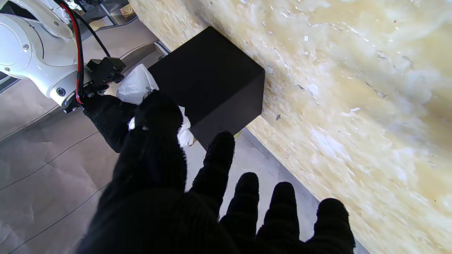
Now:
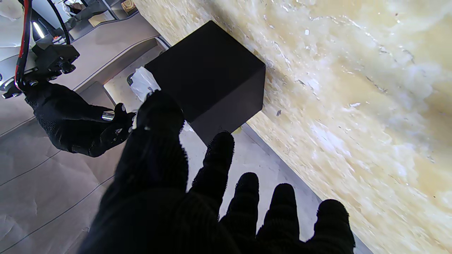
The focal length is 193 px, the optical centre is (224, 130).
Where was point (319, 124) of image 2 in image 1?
[319, 128]
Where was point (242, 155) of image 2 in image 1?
[242, 160]
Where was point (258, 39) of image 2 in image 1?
[257, 45]
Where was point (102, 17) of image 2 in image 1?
[101, 22]
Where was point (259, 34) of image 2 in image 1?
[258, 40]
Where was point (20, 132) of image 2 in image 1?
[17, 137]
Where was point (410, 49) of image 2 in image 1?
[408, 55]
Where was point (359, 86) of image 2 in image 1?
[358, 91]
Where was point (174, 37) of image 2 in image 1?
[173, 42]
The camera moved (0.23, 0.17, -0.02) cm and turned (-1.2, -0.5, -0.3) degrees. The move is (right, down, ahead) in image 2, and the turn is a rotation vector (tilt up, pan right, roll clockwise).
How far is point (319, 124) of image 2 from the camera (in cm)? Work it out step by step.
Match in image 1: (319, 128)
Lens distortion: small
Without the rotation = (319, 128) rotated by (1.2, 0.5, 0.3) degrees = (321, 124)
Disparity in x = 321 − 319 = 2 px, too small to triangulate
Depth by eye ≈ 28.0 cm
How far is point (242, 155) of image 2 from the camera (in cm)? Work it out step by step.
Match in image 1: (242, 160)
Lens distortion: small
Without the rotation = (242, 160) rotated by (1.2, 0.5, 0.3) degrees = (243, 156)
Disparity in x = 243 − 242 = 1 px, too small to triangulate
Depth by eye ≈ 63.0 cm
